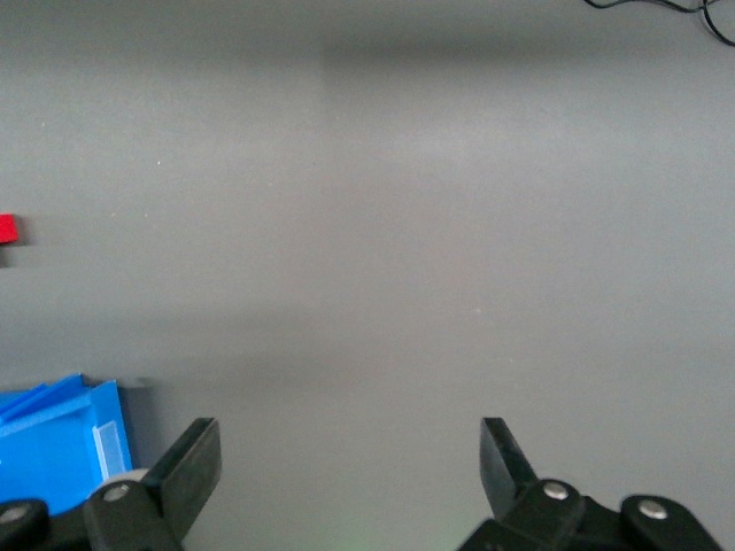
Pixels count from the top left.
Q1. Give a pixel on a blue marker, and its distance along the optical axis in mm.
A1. Not visible.

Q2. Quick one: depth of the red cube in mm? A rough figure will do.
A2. 566 millimeters.

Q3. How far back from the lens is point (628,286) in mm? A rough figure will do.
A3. 593 millimeters.

